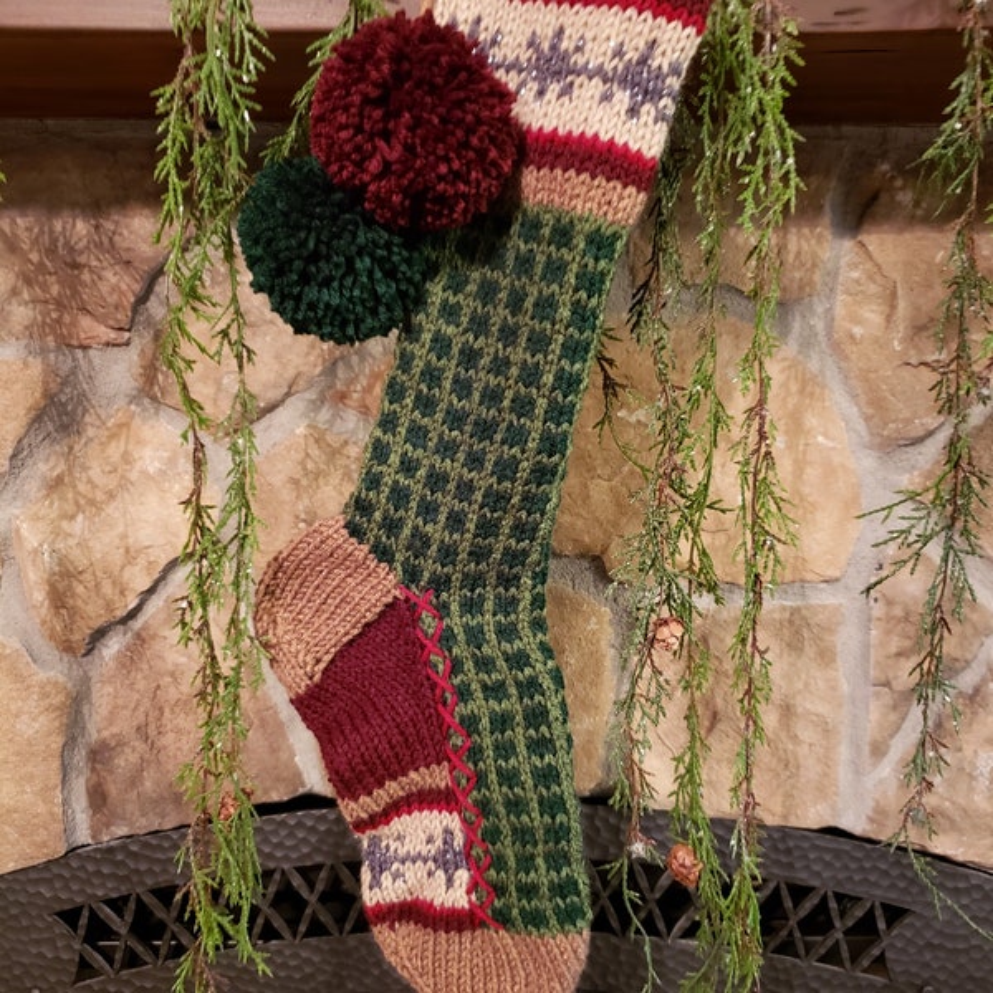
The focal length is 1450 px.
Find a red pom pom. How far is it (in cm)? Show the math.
Location: (414, 123)
Edges: (350, 38), (480, 211)
Size in the image = sqrt((480 - 350)^2 + (211 - 38)^2) = 216 px
Physical size: about 12.0 cm
Depth = focal length * physical size / size in the image = 1450 * 12.0 / 216 = 80.6 cm
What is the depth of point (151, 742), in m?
1.097
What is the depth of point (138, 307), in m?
1.046
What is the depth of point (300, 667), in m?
0.923
